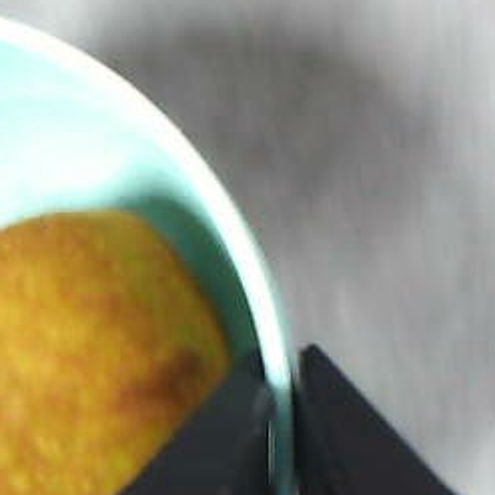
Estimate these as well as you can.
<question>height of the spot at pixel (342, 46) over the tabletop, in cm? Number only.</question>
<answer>0.0</answer>
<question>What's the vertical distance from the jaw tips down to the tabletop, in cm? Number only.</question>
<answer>5.8</answer>
